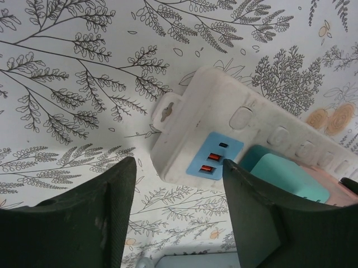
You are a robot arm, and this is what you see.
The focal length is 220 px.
The sideways correction needed to align the end effector with the blue socket label near (215, 156) is 2.5cm to the right.
Relative to my fingers, the long white plastic power strip near (201, 111) is on my right.
Measured along the approach axis, the fingertips are short of the long white plastic power strip near (201, 111) by 0.8cm.
The lateral shift required before the jaws line up with the square teal plug near (282, 174) is 6.3cm to the right.
